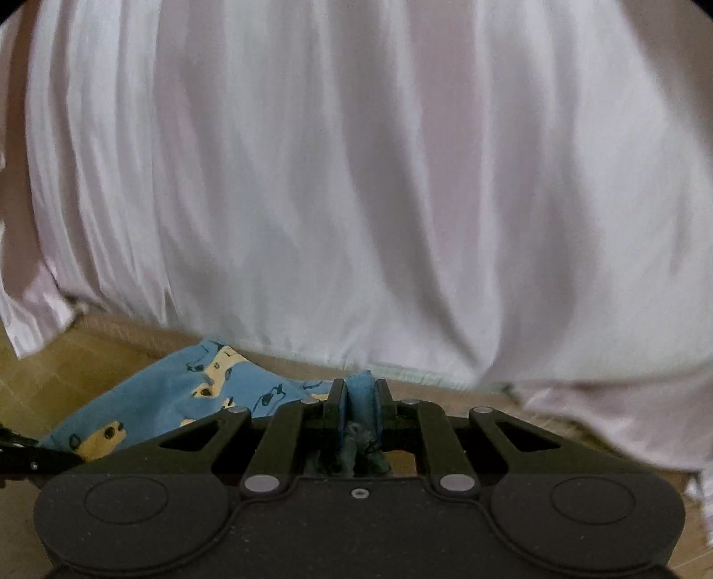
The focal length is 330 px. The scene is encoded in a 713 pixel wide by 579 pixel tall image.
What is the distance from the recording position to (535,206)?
8.88 inches

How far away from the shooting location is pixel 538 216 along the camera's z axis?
228 millimetres

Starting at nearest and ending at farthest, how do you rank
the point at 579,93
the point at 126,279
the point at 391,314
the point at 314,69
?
the point at 579,93
the point at 314,69
the point at 391,314
the point at 126,279

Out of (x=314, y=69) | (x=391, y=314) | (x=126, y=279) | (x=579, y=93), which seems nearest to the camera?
(x=579, y=93)

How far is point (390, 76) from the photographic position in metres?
0.202

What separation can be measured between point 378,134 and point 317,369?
234mm

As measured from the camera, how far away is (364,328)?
342 mm

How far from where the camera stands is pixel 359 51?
193 millimetres

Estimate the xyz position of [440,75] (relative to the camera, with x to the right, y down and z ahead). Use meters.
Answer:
(0.054, -0.169, 0.192)

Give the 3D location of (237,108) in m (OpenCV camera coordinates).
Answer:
(-0.112, -0.177, 0.236)

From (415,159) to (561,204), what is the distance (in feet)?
0.389

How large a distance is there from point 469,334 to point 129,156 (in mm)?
446

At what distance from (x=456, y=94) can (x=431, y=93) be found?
18 millimetres

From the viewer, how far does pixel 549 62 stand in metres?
0.159

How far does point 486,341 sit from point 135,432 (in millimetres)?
303

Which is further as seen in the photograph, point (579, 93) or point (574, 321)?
point (574, 321)

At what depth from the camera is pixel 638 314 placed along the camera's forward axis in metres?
0.212

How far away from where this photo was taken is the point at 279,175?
0.270 metres

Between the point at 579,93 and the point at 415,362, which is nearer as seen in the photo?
the point at 579,93

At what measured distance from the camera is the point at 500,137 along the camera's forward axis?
0.210 metres

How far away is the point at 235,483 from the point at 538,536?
56mm

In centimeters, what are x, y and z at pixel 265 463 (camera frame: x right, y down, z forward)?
(-2.1, 3.2, 6.2)

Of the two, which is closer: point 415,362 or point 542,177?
point 542,177
